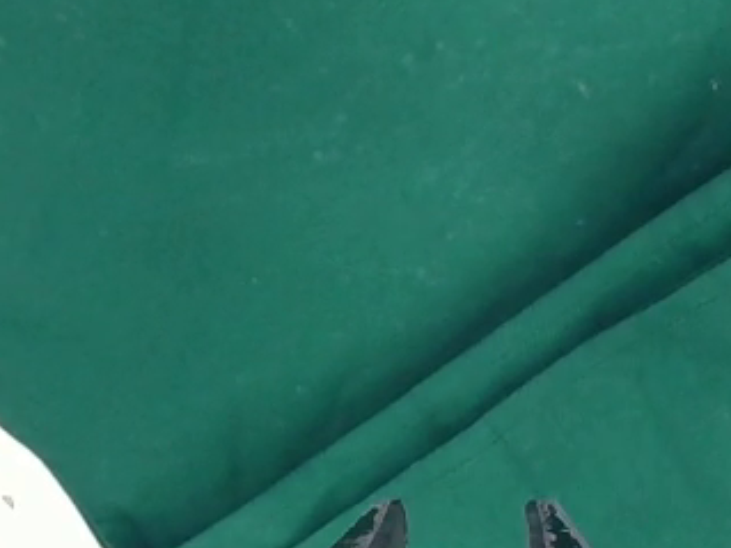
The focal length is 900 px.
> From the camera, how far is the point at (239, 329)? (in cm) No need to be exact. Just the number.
27
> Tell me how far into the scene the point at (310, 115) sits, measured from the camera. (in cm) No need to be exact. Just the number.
25
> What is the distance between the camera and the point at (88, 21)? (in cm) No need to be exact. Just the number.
25
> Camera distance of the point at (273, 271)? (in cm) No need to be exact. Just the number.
27
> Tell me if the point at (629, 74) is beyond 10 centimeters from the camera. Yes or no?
Yes
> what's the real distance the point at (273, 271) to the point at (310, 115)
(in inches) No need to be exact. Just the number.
2
